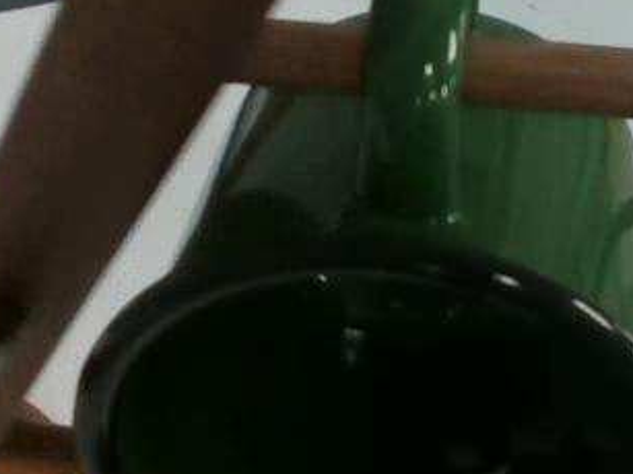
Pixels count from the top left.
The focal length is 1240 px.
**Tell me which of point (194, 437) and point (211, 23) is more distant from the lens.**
point (194, 437)

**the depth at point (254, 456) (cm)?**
19.3

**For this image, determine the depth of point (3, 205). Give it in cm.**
18.9

